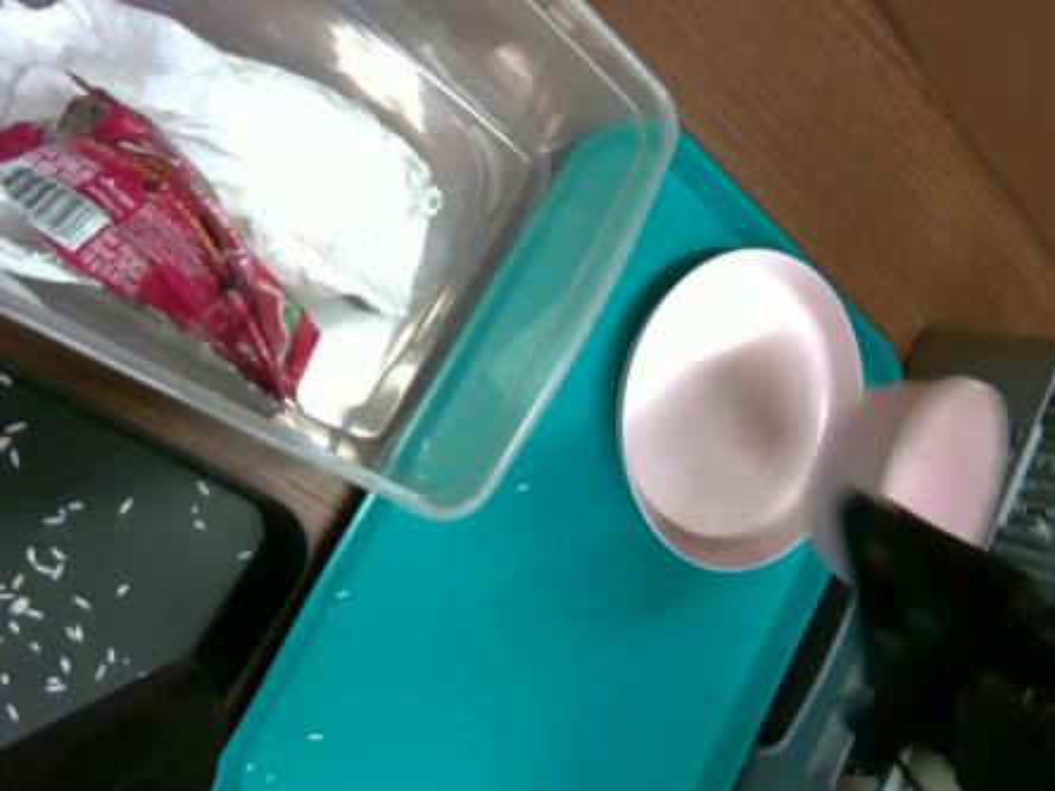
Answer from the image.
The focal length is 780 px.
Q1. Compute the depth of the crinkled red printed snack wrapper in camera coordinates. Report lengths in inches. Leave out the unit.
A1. 9.5

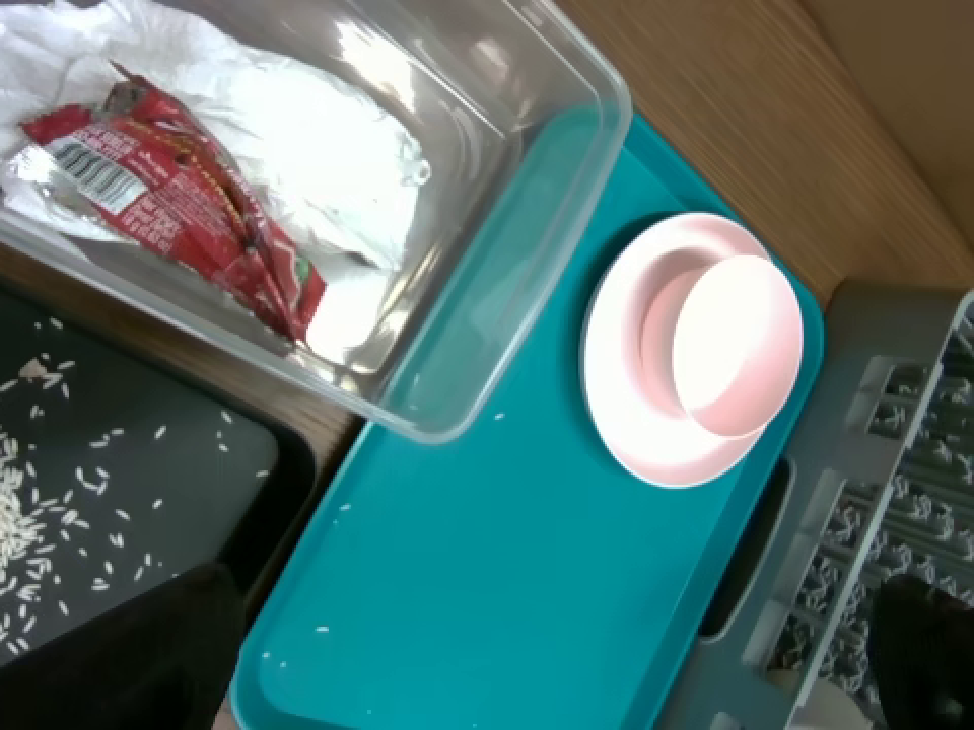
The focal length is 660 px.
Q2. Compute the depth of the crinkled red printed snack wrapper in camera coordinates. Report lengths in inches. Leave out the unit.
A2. 9.7

